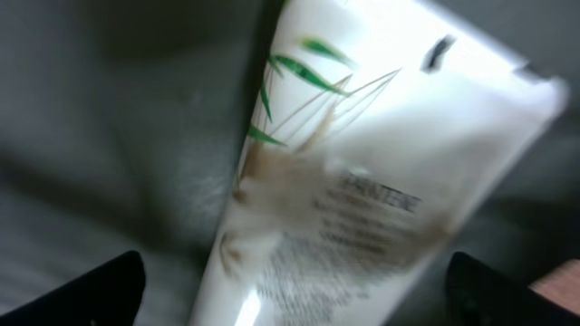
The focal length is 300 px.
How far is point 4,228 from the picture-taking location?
11.2 centimetres

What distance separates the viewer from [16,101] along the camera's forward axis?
0.297ft

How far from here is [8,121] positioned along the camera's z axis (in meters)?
0.09

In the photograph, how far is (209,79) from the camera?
0.09 meters

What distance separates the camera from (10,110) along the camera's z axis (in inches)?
3.61

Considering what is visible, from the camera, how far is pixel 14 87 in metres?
0.09

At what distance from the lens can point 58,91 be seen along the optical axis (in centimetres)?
9.0

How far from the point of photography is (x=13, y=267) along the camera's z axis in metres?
0.12
